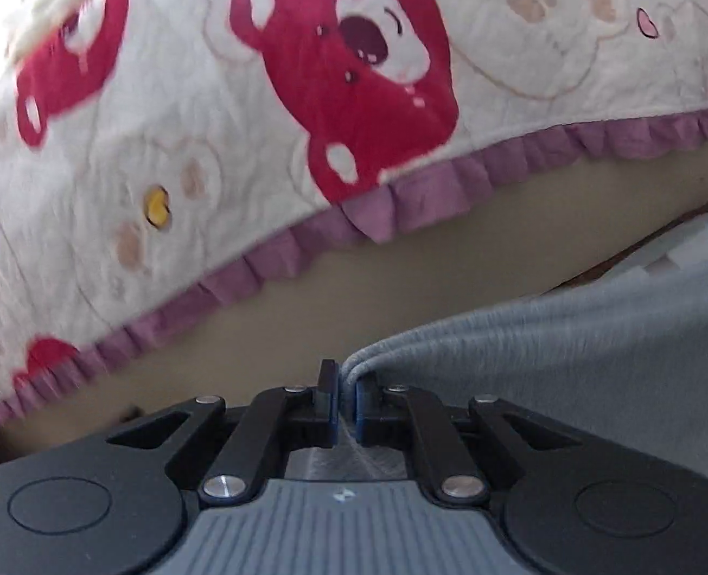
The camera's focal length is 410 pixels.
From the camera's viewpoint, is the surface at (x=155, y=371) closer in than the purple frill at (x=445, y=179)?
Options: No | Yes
No
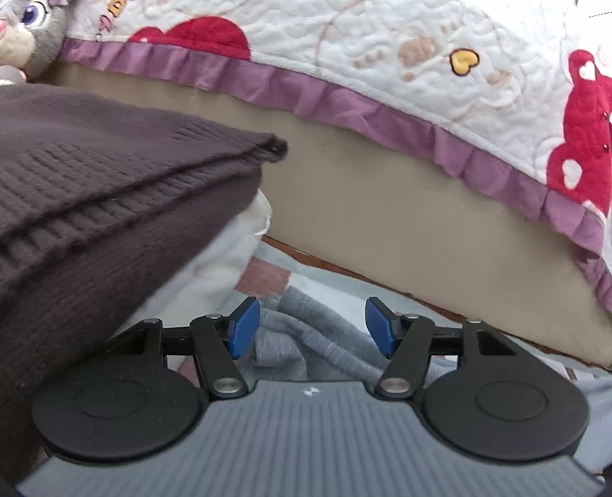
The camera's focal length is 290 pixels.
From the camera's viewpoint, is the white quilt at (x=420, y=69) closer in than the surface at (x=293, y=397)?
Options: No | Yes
No
